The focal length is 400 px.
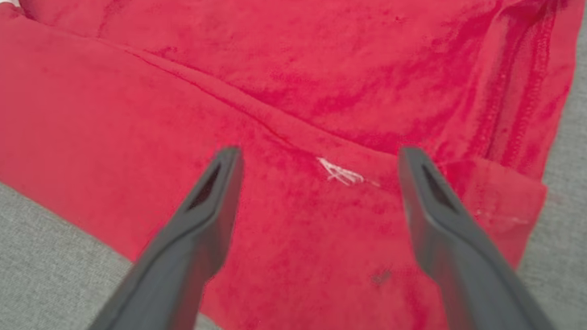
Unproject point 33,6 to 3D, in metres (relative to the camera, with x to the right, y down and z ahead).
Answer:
(-0.161, -0.099, 0.241)

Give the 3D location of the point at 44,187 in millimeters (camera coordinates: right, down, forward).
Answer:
(-120, 10, 195)

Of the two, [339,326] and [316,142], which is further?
[316,142]

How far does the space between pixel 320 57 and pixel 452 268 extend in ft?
0.431

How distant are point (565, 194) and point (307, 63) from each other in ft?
0.397

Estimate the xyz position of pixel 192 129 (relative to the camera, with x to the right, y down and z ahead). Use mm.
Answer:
(-47, -17, 182)

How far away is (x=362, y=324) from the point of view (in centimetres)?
14.1

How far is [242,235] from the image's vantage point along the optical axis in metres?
0.162

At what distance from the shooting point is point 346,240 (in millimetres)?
152

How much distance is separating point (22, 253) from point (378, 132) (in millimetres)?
174

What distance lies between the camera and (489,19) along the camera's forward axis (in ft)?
0.553

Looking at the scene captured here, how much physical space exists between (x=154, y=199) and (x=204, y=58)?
0.239 ft

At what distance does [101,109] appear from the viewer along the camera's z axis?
19.8 cm

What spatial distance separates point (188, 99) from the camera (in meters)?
0.185

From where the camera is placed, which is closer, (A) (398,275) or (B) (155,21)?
(A) (398,275)

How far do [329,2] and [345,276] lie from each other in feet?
0.434

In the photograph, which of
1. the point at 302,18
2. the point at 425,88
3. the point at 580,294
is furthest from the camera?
the point at 302,18

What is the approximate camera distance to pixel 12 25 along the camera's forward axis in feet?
0.736

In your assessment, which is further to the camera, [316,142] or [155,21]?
[155,21]

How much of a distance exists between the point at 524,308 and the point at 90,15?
251mm

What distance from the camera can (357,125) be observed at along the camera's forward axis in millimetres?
168

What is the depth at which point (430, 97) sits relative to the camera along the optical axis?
0.540ft

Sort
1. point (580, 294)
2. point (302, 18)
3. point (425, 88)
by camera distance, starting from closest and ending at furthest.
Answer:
1. point (580, 294)
2. point (425, 88)
3. point (302, 18)
